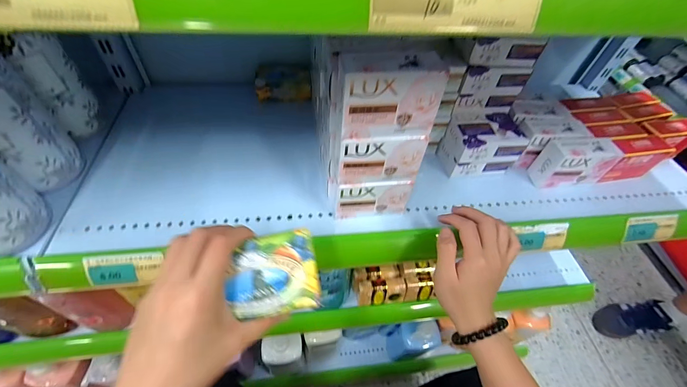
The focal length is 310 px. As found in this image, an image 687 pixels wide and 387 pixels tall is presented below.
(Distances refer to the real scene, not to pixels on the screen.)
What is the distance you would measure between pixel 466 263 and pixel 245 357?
687 mm

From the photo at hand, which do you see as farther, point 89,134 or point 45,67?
point 89,134

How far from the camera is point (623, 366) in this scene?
1070 mm

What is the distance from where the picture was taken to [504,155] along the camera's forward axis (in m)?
0.42

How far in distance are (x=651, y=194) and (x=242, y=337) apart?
659 millimetres

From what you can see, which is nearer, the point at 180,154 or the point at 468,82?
the point at 468,82

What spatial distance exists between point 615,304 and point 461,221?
1327 mm

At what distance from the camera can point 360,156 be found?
1.006 ft

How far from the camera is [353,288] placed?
0.61 metres

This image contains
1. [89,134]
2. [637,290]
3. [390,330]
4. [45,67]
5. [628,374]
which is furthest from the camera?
[637,290]

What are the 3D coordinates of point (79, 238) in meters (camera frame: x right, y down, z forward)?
(-0.303, 0.051, 0.353)

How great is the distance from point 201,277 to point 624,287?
64.80 inches

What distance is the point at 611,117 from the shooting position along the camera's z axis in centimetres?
48.2

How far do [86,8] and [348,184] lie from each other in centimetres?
24.8

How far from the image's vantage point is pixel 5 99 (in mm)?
309

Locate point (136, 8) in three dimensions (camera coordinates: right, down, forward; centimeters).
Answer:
(-9.2, -8.2, 13.6)

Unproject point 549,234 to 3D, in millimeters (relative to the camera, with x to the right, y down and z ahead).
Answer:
(268, 53, 401)

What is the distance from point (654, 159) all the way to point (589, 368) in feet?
3.17

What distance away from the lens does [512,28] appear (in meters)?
0.16

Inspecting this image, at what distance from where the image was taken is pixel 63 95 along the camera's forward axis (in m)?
0.40

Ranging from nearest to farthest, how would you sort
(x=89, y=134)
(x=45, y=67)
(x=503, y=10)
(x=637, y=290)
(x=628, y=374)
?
(x=503, y=10)
(x=45, y=67)
(x=89, y=134)
(x=628, y=374)
(x=637, y=290)

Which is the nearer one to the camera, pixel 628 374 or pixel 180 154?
pixel 180 154

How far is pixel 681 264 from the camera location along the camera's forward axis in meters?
1.28
